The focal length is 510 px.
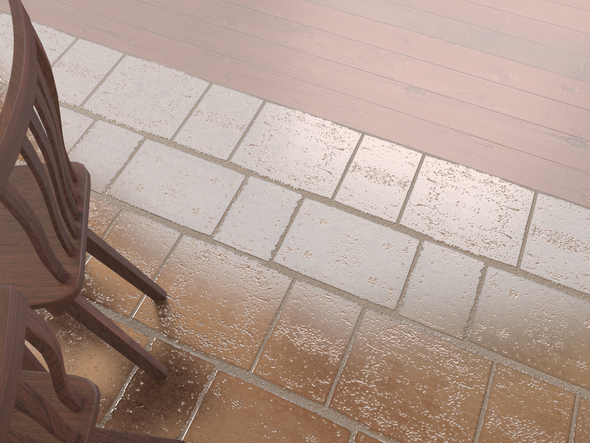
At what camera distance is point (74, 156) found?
2372mm

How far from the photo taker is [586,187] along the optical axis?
229 centimetres

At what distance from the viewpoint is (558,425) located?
5.90 ft

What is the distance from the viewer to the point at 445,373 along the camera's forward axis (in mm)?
1885

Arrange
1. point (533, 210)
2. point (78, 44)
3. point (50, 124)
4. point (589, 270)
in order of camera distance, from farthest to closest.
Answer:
point (78, 44) → point (533, 210) → point (589, 270) → point (50, 124)

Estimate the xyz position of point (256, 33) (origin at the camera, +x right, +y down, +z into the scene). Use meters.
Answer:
(-0.21, -1.03, 2.78)

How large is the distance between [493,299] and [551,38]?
1610mm

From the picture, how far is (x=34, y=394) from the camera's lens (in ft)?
2.24

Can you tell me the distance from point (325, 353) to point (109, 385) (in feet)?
2.62

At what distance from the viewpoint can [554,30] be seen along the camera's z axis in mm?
2798

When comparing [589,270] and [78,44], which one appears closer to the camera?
[589,270]

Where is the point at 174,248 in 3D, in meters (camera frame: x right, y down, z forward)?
(-0.50, 0.11, 2.14)

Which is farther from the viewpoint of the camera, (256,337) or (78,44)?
(78,44)

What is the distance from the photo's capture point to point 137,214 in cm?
222

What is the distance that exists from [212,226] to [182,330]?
47 cm

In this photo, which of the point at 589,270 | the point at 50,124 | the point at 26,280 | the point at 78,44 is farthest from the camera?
the point at 78,44

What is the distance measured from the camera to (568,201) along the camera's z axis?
225 centimetres

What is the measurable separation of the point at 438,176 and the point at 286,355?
3.50 feet

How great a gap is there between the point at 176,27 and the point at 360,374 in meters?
2.08

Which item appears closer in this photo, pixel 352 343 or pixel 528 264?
pixel 352 343

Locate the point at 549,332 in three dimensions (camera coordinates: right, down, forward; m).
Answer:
(0.98, 0.43, 1.96)

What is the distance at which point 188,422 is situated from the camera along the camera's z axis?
1.80m

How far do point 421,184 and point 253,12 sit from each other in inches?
55.2
